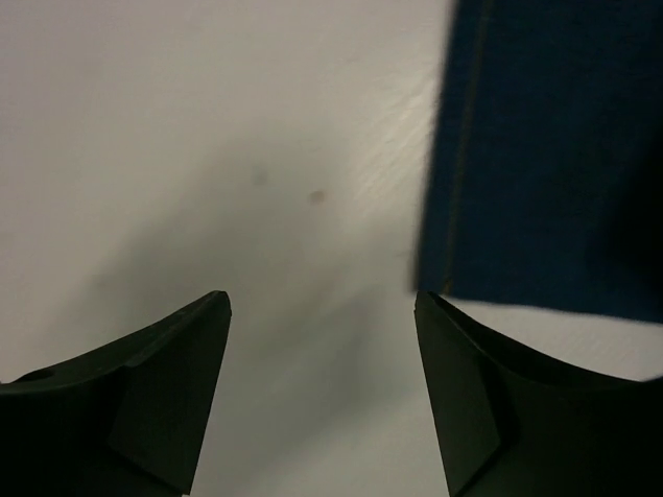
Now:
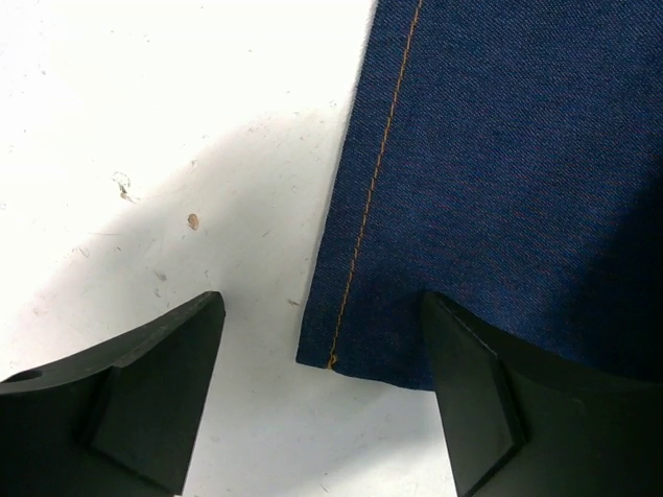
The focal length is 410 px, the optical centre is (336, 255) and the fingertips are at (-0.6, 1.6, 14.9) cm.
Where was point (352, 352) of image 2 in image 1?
[469, 272]
